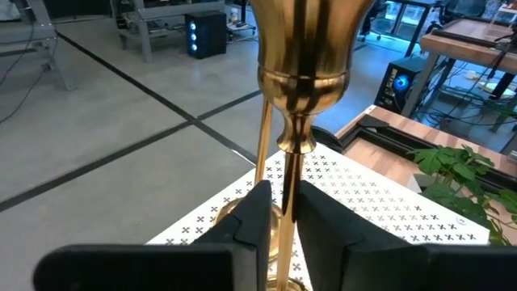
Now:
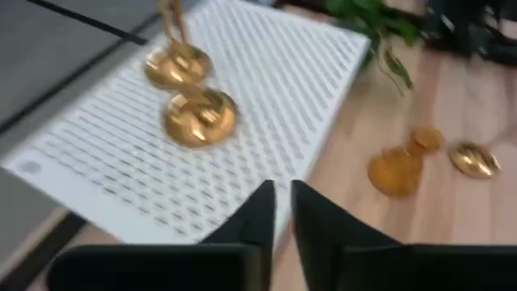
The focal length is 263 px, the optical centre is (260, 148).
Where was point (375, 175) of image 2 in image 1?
out of view
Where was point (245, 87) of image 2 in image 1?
hidden
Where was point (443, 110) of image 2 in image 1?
out of view
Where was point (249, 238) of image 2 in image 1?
on the gripper
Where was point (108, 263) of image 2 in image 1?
on the gripper
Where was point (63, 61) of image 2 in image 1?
[134, 130]
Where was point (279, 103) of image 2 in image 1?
out of view
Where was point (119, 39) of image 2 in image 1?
[186, 120]
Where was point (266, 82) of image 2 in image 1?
hidden
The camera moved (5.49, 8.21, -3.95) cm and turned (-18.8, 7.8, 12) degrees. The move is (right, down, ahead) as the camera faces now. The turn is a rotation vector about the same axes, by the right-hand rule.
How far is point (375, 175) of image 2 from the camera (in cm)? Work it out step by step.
Match in image 1: out of view, so can't triangulate
Depth ≈ 36.4 cm
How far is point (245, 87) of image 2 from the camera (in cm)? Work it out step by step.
Match in image 1: hidden, so can't triangulate
Depth ≈ 27.6 cm
